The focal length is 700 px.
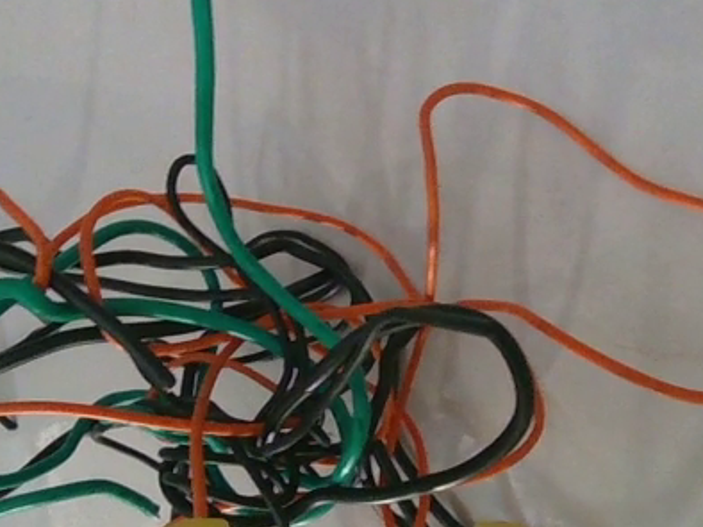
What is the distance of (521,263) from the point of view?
132 millimetres

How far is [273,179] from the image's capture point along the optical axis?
16.1cm

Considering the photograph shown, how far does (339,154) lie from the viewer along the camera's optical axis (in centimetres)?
15.1

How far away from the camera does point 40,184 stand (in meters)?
0.206

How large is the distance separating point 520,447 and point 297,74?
9.1cm

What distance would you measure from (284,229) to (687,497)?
95mm

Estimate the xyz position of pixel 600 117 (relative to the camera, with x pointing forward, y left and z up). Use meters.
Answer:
(0.123, -0.043, 0.025)

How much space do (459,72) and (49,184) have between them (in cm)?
12.9

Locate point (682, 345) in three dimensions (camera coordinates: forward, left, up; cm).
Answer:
(11.8, -5.6, -1.4)

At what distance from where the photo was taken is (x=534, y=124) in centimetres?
12.9

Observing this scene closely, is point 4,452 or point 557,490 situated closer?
point 557,490

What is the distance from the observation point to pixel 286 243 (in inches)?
6.06

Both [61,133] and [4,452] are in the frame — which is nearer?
[61,133]

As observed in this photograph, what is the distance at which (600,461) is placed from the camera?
126 mm

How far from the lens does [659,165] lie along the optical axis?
0.119m

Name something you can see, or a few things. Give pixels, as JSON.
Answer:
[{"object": "cables", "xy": [291, 358]}]

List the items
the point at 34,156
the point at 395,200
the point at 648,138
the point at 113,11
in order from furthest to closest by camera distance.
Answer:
the point at 34,156, the point at 113,11, the point at 395,200, the point at 648,138

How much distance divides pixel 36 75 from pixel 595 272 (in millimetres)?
165
